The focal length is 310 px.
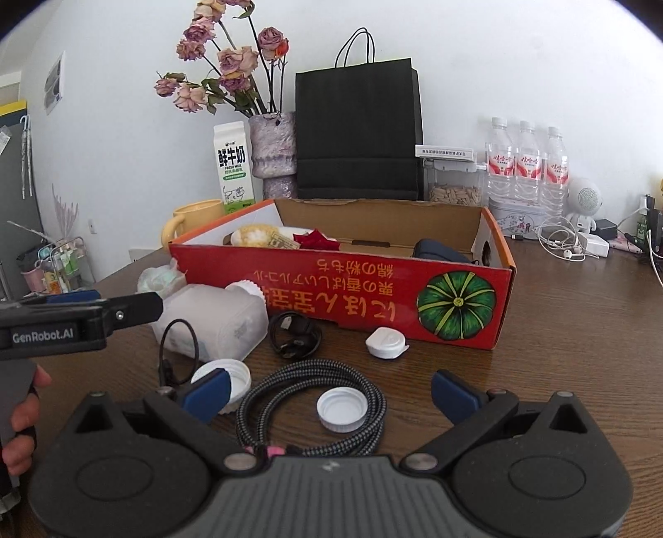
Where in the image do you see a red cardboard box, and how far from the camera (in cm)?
(344, 290), 24.1 cm

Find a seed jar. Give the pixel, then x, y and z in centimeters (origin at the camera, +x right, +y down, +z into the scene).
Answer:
(456, 190), at (22.4, -19.6, 50.1)

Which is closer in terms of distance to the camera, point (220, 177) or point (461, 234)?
point (461, 234)

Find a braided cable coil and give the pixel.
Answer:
(315, 410)

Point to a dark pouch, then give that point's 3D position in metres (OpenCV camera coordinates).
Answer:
(439, 250), at (0.110, -0.049, 0.300)

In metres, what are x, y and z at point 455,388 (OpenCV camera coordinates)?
(0.044, 0.032, 0.102)

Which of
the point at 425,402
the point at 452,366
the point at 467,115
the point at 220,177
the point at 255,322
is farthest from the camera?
the point at 220,177

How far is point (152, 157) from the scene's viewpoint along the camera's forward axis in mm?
887

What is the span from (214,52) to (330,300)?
86.0 centimetres

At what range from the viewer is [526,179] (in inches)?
19.27

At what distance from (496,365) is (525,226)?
15.13 inches

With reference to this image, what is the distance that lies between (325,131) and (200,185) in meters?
0.508

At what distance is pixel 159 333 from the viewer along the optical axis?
22.5 centimetres

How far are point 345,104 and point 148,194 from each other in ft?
2.811

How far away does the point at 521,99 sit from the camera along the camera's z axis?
1.464 ft

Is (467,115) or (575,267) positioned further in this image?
(467,115)

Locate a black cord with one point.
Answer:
[294,333]

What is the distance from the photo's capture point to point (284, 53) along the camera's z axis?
401mm

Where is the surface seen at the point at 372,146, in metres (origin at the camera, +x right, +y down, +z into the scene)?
(0.076, -0.289, 0.531)

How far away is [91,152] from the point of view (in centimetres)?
102.2

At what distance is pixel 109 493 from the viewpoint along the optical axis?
0.121 feet

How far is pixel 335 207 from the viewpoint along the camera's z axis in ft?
1.461
